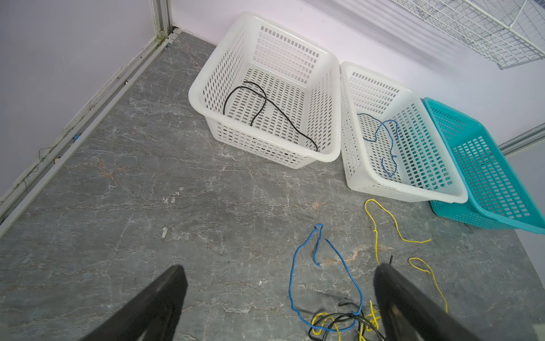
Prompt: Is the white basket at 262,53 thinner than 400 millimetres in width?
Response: yes

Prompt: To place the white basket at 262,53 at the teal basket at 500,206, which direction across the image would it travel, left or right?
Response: right

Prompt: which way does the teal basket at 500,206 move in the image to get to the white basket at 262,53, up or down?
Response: up

